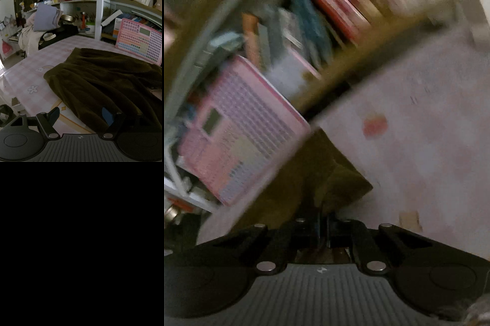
The distance from the metal bowl at column 67, row 18 to the orange bottle at column 83, row 20 is 17 cm.
From the viewpoint of this photo, the metal bowl at column 67, row 18 is 65 cm away.
The surface at column 68, row 55 lies at roughly 43 cm from the camera.
distance from the surface at column 35, row 60 to the surface at column 53, row 107 is roughly 29 cm
The direct distance between the pink toy keyboard at column 141, row 41 and the table at column 28, row 79 works out to 61 cm.
Along the camera's viewing axis, the surface at column 119, row 51 is 48 cm out.
The scene depth at the folded lilac cloth at column 44, row 17 is 50 cm.
